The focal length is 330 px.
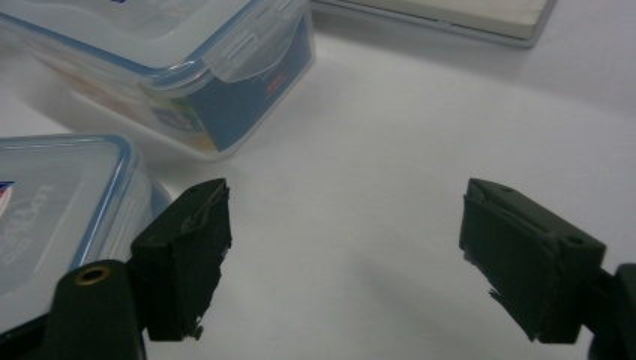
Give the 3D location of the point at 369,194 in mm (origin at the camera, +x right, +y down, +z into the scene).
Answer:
(27, 8, 171)

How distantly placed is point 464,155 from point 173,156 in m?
0.172

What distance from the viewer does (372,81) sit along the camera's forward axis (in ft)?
0.711

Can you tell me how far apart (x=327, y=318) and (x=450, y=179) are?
9.3cm

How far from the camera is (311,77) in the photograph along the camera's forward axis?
228mm

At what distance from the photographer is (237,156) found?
197 mm

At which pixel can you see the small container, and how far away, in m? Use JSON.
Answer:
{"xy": [51, 209], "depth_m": 0.126}

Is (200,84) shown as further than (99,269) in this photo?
Yes

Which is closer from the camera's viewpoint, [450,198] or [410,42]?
[450,198]

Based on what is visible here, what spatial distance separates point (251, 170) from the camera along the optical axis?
0.190m

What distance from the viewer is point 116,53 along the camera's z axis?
15.2 cm

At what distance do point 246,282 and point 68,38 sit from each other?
6.02 inches

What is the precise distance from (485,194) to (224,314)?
12.1cm

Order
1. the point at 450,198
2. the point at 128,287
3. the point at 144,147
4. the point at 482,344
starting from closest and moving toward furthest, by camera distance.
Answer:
the point at 128,287, the point at 482,344, the point at 450,198, the point at 144,147

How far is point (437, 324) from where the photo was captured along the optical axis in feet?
0.438

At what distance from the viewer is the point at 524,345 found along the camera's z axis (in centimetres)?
12.5

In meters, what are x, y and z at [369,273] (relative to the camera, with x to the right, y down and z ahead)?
(0.024, 0.043, 0.148)

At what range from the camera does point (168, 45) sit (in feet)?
0.492
